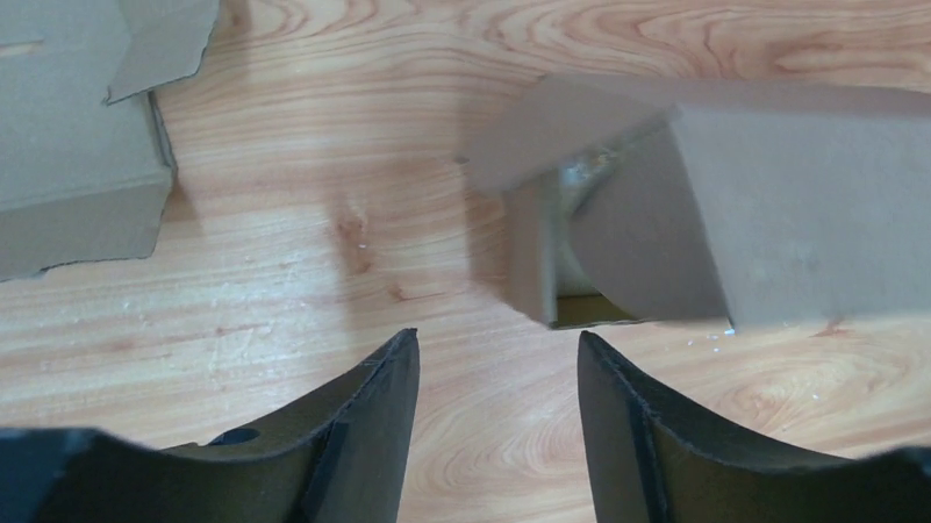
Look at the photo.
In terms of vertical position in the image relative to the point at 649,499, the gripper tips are further up.
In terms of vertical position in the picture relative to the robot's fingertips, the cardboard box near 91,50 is further up.
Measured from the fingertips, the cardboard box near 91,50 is 7.5 inches away.
